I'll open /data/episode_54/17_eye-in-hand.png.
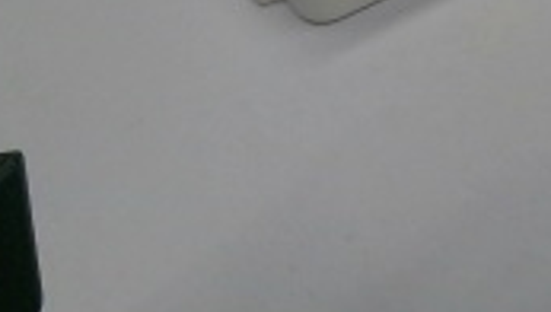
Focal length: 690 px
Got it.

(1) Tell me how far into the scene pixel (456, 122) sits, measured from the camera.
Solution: Roughly 20.2 cm.
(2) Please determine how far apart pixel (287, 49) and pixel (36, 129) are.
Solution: Roughly 8.9 cm.
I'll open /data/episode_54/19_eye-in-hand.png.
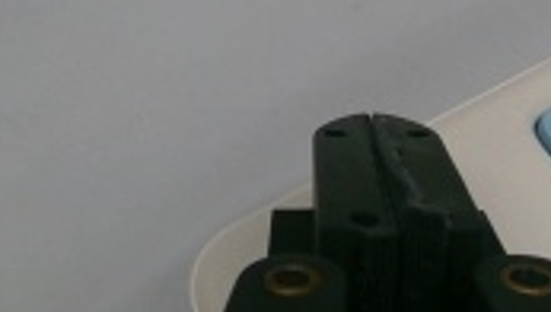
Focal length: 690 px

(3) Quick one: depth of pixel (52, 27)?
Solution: Roughly 17.8 cm.
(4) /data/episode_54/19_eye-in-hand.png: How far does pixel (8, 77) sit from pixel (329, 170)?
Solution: Roughly 10.9 cm.
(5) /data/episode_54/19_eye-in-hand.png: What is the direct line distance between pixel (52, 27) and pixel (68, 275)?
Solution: Roughly 6.7 cm.
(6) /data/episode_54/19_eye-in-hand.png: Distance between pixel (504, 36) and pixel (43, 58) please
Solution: Roughly 11.2 cm.
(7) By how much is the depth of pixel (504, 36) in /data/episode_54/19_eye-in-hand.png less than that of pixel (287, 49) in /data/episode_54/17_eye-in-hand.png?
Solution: 7.4 cm.
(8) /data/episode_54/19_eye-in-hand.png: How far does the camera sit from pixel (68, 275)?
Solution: Roughly 14.5 cm.
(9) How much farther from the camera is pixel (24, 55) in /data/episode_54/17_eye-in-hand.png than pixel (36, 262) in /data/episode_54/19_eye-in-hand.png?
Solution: 11.9 cm.
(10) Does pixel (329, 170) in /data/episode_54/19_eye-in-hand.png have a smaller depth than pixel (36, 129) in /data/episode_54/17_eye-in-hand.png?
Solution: Yep.
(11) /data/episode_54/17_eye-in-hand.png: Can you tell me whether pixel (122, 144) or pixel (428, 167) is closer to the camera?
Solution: Pixel (428, 167).
